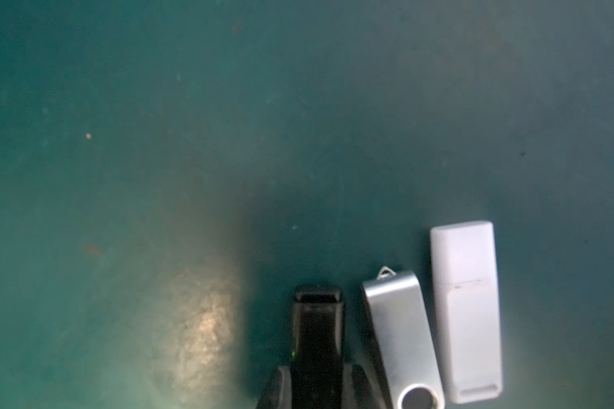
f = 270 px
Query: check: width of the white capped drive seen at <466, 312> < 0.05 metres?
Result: Yes.
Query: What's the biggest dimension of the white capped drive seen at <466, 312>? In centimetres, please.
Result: 5.5 centimetres.
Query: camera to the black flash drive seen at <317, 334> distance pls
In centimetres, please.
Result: 8.4 centimetres.
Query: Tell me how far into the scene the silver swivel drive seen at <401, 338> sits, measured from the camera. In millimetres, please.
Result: 86 millimetres.
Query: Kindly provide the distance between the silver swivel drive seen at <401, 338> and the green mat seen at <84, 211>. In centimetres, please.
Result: 10.6 centimetres.
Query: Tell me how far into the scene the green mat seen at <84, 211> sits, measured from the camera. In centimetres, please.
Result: 8.6 centimetres.
